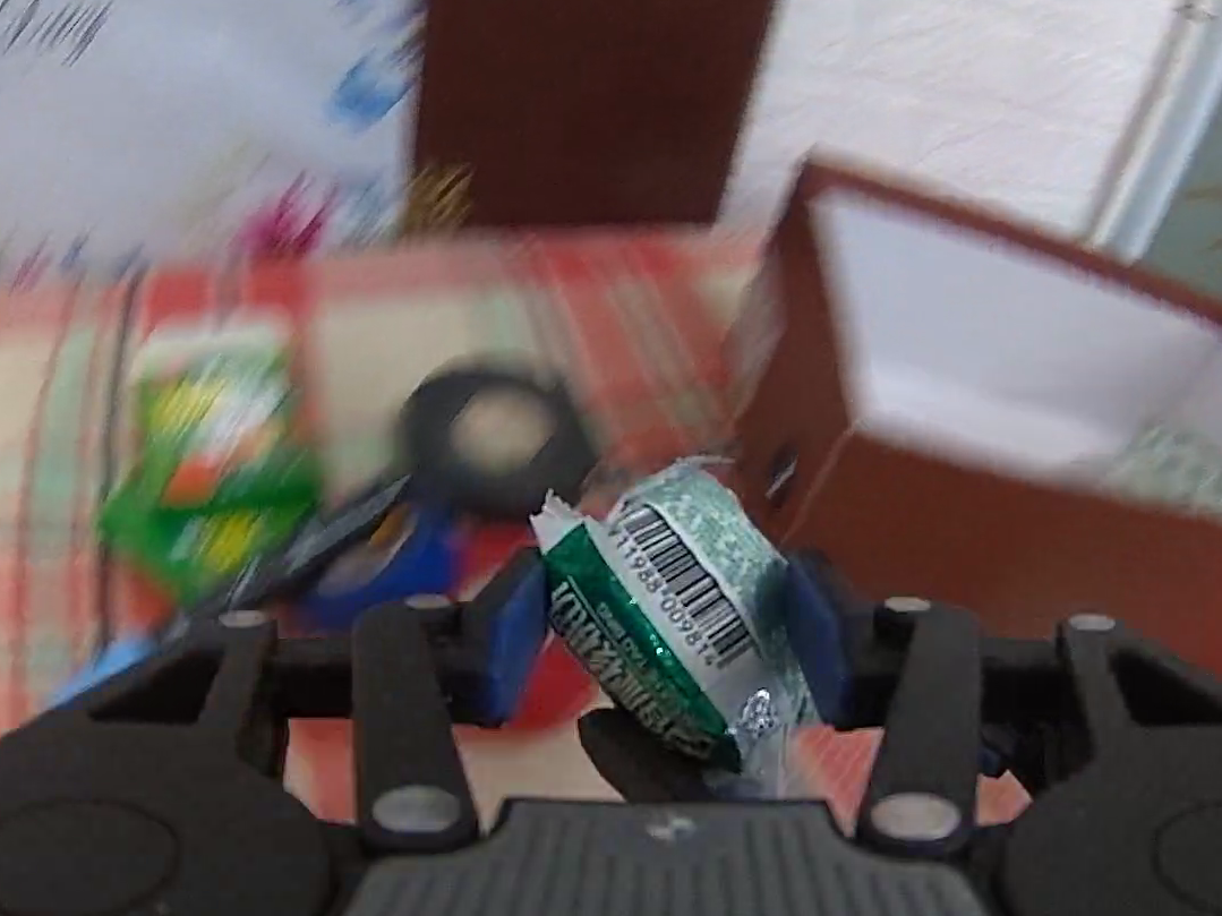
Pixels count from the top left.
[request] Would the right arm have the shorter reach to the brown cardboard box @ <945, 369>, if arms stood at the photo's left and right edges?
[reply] yes
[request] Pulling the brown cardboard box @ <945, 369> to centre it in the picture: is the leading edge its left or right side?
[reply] left
